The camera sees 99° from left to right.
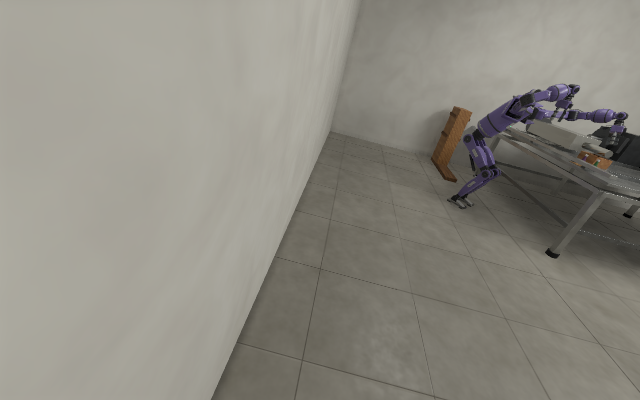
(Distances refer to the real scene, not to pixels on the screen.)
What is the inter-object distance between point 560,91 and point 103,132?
283.6cm

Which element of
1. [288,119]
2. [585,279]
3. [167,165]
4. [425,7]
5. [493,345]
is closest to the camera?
[167,165]

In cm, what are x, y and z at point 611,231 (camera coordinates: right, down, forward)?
(373.6, 40.4, 354.4)

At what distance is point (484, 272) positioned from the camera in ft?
6.93

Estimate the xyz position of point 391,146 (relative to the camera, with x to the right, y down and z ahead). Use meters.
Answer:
(1.221, -0.914, 4.724)

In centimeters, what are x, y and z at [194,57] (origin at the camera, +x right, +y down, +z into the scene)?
(-16.5, -18.7, 36.3)

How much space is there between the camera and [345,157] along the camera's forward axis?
12.210ft

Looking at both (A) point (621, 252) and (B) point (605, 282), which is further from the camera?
(A) point (621, 252)

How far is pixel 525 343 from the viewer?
158.9cm

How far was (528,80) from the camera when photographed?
4024mm

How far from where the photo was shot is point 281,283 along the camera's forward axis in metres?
1.57

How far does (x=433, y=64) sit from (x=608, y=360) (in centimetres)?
384.7

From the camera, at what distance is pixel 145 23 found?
270mm

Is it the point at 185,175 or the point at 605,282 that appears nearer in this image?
the point at 185,175

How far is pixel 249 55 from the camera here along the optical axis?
538 mm

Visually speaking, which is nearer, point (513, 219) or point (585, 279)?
point (585, 279)

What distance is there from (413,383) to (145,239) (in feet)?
4.38

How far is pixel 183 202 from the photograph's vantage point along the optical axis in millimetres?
435

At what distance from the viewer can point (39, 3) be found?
0.18 metres

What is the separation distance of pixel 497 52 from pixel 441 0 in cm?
107.9

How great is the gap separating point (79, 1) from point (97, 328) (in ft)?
1.06

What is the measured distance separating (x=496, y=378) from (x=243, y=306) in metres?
1.27

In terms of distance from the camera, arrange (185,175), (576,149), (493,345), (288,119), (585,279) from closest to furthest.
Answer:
1. (185,175)
2. (288,119)
3. (493,345)
4. (585,279)
5. (576,149)
